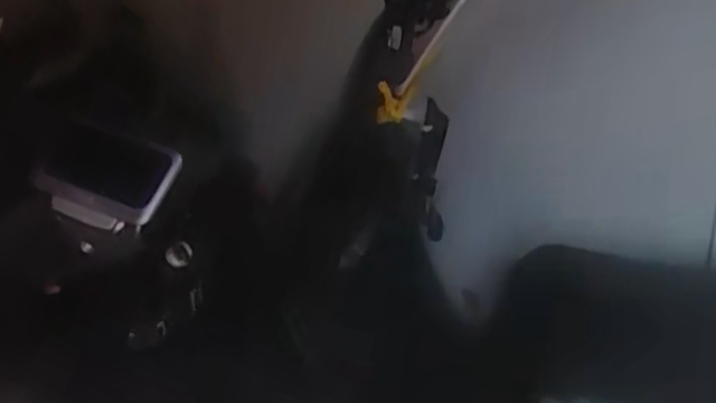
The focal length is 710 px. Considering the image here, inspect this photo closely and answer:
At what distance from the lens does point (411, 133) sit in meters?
1.277

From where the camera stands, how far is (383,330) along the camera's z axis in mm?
1514

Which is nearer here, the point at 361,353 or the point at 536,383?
the point at 536,383

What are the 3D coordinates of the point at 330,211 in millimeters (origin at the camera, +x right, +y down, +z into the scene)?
(-67, 23, 1737)

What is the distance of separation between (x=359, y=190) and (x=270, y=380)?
1.622 ft

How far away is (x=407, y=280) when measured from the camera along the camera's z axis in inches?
57.53

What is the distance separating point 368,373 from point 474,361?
0.242 meters

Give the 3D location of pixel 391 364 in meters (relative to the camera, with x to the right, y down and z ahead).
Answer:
(0.071, 0.348, 1.520)

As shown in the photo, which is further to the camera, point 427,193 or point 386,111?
point 427,193

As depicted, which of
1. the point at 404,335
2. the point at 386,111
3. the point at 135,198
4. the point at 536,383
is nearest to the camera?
the point at 135,198

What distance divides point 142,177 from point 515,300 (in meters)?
0.825

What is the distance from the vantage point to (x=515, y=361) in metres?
1.374

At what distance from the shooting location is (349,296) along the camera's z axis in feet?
5.063

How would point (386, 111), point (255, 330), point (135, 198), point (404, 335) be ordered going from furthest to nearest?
point (255, 330) > point (404, 335) > point (386, 111) > point (135, 198)

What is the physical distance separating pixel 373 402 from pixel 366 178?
0.487m

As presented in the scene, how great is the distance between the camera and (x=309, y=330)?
161.2cm

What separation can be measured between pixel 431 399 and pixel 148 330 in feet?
1.996

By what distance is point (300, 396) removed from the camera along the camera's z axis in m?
1.610

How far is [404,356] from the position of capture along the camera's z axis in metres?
1.507

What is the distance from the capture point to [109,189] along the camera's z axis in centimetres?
88.6

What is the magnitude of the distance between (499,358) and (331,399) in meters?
0.405

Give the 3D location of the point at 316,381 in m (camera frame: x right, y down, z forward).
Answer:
(-0.095, 0.405, 1.603)

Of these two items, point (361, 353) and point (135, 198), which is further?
point (361, 353)
